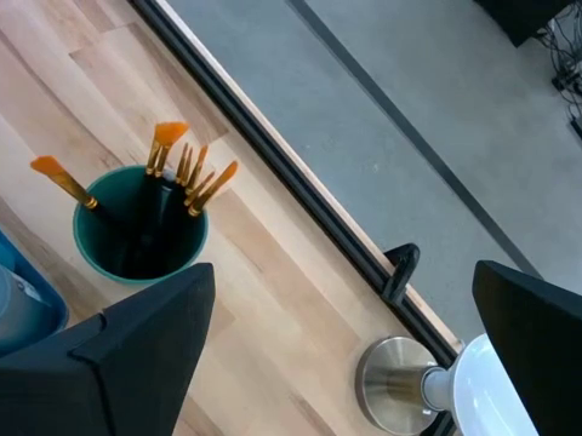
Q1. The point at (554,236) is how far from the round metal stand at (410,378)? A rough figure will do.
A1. Approximately 1.90 m.

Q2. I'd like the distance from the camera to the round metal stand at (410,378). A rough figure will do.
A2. Roughly 0.38 m from the viewpoint.

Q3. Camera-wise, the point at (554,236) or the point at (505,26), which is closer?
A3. The closer one is the point at (554,236).

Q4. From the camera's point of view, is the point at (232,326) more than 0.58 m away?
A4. No

